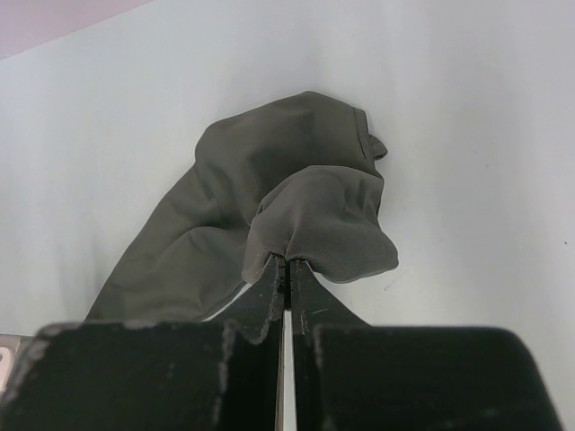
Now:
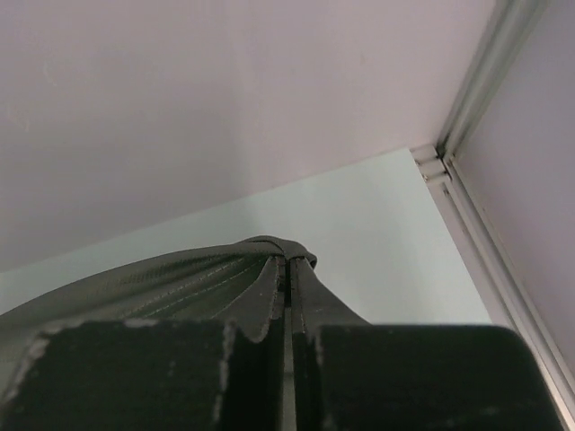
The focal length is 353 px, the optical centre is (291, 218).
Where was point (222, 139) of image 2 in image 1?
out of view
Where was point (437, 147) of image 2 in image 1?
out of view
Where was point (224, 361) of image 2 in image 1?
on the gripper
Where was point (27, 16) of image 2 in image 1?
out of view
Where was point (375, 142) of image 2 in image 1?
out of view
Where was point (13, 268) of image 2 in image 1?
[45, 37]
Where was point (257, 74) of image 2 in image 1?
out of view
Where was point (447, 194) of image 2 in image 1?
out of view
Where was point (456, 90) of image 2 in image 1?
out of view
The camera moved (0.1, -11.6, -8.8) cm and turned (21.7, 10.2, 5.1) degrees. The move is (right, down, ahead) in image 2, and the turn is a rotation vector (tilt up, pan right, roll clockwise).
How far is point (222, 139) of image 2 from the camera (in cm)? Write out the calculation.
Match in image 1: out of view, so can't triangulate
Depth ≈ 42.4 cm
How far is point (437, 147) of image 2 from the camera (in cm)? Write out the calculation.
Match in image 1: out of view, so can't triangulate
Depth ≈ 58.5 cm
